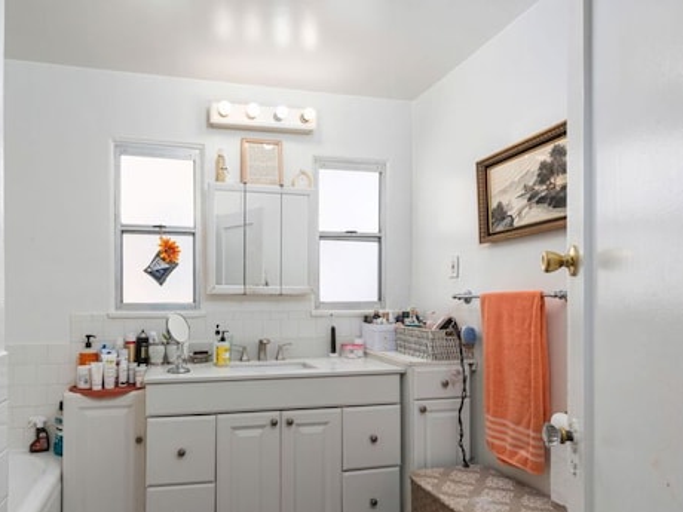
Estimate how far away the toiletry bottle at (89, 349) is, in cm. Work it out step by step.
Edge pixels: (88, 334), (88, 365)
Physical size ≈ 16.4 cm
Apparent size = 365 − 334 = 31 px
Focal length ≈ 440 px
Depth = focal length × physical size ÷ apparent size = 440 × 16.4 ÷ 31 = 232.8 cm
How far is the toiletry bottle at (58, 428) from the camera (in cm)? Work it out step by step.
Edge pixels: (60, 400), (58, 456)
Physical size ≈ 29.1 cm
Apparent size = √((60 − 58)² + (456 − 400)²) = 56 px
Depth = focal length × physical size ÷ apparent size = 440 × 29.1 ÷ 56 = 228.6 cm
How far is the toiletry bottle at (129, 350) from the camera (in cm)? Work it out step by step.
Edge pixels: (130, 334), (130, 362)
Physical size ≈ 15.4 cm
Apparent size = 362 − 334 = 28 px
Depth = focal length × physical size ÷ apparent size = 440 × 15.4 ÷ 28 = 242.0 cm
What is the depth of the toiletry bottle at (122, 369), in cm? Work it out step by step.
Edge pixels: (122, 348), (122, 386)
Physical size ≈ 19.0 cm
Apparent size = 386 − 348 = 38 px
Depth = focal length × physical size ÷ apparent size = 440 × 19.0 ÷ 38 = 220.0 cm
